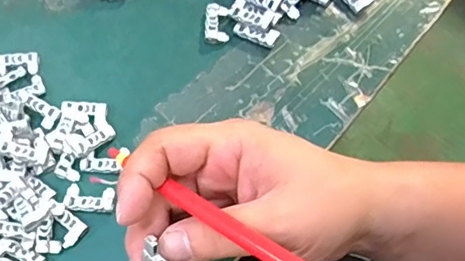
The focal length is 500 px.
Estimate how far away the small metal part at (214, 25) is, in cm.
35.3
